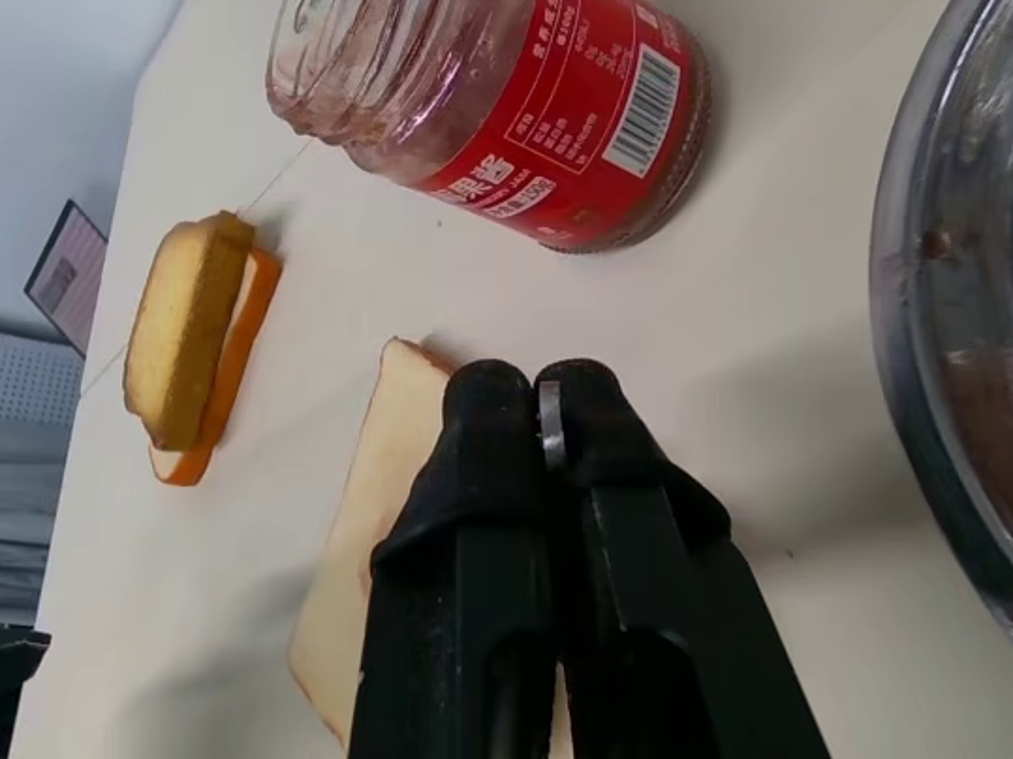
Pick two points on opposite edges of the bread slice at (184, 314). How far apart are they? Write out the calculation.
True size ≈ 10.9 cm
Endpoints: (150, 436), (212, 217)
Apparent size = √((212 - 150)² + (436 - 217)²) = 228 px
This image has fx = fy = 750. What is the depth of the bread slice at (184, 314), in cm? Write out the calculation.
Distance = focal length · true size / apparent size = 750 · 10.9 / 228 = 35.9 cm
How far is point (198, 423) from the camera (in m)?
0.355
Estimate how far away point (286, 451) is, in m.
0.299
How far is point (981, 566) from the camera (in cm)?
10.0
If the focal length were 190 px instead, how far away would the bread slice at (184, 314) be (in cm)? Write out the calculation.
Distance = focal length · true size / apparent size = 190 · 10.9 / 228 = 9.1 cm
